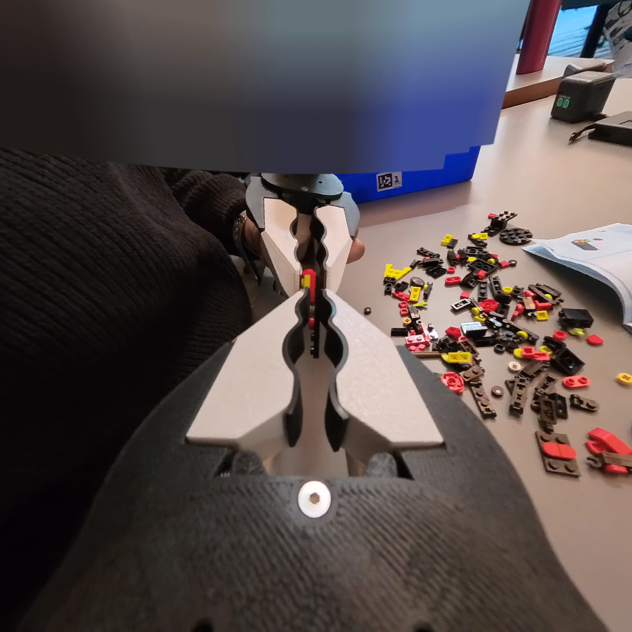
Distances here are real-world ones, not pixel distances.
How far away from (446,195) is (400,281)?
0.219 meters

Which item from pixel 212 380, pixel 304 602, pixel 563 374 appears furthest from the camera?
pixel 563 374

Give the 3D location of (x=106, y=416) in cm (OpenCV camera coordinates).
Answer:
(-13.6, 6.5, 17.2)

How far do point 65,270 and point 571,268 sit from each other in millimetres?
388

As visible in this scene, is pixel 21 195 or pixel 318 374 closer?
pixel 21 195

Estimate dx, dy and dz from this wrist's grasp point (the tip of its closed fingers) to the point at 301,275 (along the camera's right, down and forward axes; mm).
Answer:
(-10, -12, 16)

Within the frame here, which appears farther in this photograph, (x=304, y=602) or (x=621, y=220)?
(x=621, y=220)

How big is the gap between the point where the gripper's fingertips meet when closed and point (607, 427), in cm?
20.7

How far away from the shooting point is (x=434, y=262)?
1.024ft

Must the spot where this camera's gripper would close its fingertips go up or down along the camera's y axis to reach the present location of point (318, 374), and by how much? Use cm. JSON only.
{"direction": "down", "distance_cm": 7.0}

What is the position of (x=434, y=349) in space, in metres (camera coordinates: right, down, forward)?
(0.106, 0.030, 0.235)

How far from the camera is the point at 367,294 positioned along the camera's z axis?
0.312 metres

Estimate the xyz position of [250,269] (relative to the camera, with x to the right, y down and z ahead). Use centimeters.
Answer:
(-9.6, -6.9, 39.0)

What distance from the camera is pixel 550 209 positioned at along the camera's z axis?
33.6 cm

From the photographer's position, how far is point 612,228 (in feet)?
0.932

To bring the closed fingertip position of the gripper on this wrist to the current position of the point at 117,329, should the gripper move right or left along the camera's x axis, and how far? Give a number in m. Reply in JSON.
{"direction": "left", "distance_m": 0.126}

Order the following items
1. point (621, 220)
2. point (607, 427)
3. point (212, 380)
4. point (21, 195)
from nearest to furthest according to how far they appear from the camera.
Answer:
point (212, 380) → point (21, 195) → point (607, 427) → point (621, 220)

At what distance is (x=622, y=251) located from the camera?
0.237 metres

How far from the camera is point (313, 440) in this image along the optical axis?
0.692 feet

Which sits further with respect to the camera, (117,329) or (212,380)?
(117,329)

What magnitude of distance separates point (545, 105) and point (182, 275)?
0.831m

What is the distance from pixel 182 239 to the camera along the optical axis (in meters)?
0.239

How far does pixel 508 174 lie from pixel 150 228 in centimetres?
50.6

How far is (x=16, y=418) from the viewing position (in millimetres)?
131

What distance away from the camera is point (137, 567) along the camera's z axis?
42mm

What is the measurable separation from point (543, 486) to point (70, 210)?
0.322m

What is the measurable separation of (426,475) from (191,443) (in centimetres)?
5.4
